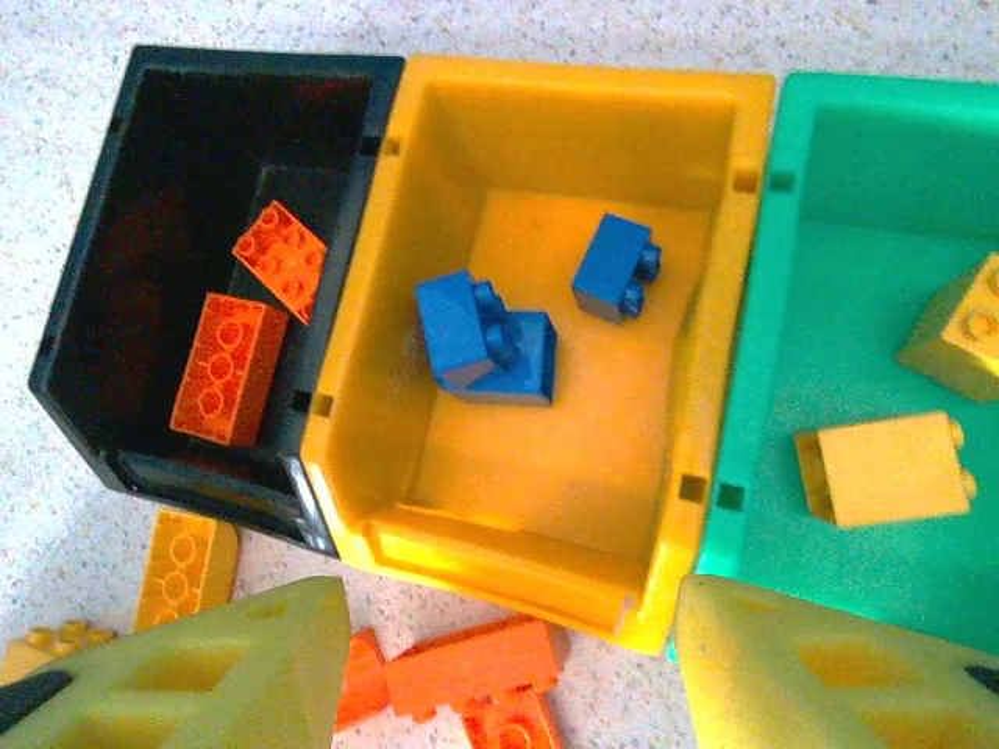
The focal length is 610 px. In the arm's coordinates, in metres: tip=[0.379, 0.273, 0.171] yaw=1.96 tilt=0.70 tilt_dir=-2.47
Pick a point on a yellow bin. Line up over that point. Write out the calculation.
Yellow bin: at (559, 514)
Where the gripper would land: (595, 551)
Error right in the picture: about -0.014 m
Error up in the picture: about 0.013 m
Picture right, in the arm's axes = (cos(yaw), sin(yaw)) = (cos(1.96), sin(1.96)) = (-0.379, 0.925)
Picture up, in the arm's axes = (-sin(yaw), cos(yaw)) = (-0.925, -0.379)
Move = error right * picture right + error up * picture up = -0.014 * (-0.379, 0.925) + 0.013 * (-0.925, -0.379) = (-0.007, -0.018) m
New position = tip + move = (0.379, 0.273) + (-0.007, -0.018) = (0.372, 0.255) m
Length of the move = sqrt((-0.007)^2 + (-0.018)^2) = 0.019 m
Already lined up (within 0.02 m)? 0.019 < 0.02, so yes
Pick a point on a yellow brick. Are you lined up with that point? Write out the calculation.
Yellow brick: at (893, 468)
Where the gripper would land: (595, 551)
Error right in the picture: about 0.096 m
Error up in the picture: about 0.026 m
Picture right, in the arm's axes = (cos(yaw), sin(yaw)) = (cos(1.96), sin(1.96)) = (-0.379, 0.925)
Picture up, in the arm's axes = (-sin(yaw), cos(yaw)) = (-0.925, -0.379)
Move = error right * picture right + error up * picture up = 0.096 * (-0.379, 0.925) + 0.026 * (-0.925, -0.379) = (-0.060, 0.079) m
New position = tip + move = (0.379, 0.273) + (-0.060, 0.079) = (0.319, 0.352) m
Length of the move = sqrt((-0.060)^2 + 0.079^2) = 0.099 m
Lined up (within 0.02 m)? 0.099 >= 0.02, so no
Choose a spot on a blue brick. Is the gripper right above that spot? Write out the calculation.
Blue brick: at (618, 264)
Where the gripper would land: (595, 551)
Error right in the picture: about 0.015 m
Error up in the picture: about 0.103 m
Picture right, in the arm's axes = (cos(yaw), sin(yaw)) = (cos(1.96), sin(1.96)) = (-0.379, 0.925)
Picture up, in the arm's axes = (-sin(yaw), cos(yaw)) = (-0.925, -0.379)
Move = error right * picture right + error up * picture up = 0.015 * (-0.379, 0.925) + 0.103 * (-0.925, -0.379) = (-0.101, -0.025) m
New position = tip + move = (0.379, 0.273) + (-0.101, -0.025) = (0.278, 0.248) m
Length of the move = sqrt((-0.101)^2 + (-0.025)^2) = 0.104 m
Lined up (within 0.02 m)? 0.104 >= 0.02, so no
